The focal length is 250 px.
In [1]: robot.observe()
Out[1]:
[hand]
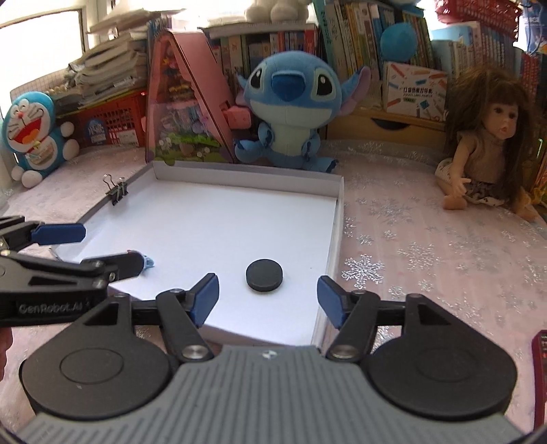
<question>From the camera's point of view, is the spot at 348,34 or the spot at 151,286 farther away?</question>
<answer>the spot at 348,34</answer>
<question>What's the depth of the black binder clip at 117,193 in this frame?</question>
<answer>about 31.3 centimeters</answer>
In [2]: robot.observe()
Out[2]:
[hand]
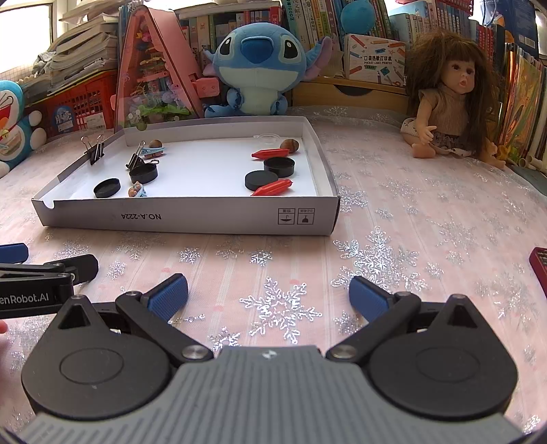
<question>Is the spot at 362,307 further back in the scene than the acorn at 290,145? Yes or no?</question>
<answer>no</answer>
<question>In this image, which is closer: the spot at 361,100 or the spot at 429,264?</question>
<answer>the spot at 429,264</answer>
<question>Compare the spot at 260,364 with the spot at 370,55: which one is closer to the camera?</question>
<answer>the spot at 260,364</answer>
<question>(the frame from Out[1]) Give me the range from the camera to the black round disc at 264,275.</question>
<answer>about 22.4 centimeters</answer>
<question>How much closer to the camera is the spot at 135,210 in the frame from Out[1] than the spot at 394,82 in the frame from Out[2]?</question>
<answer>8.9 centimeters</answer>
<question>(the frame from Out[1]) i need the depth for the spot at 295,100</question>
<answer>about 32.2 centimeters</answer>
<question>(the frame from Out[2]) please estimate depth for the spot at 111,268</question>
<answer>about 16.1 centimeters</answer>
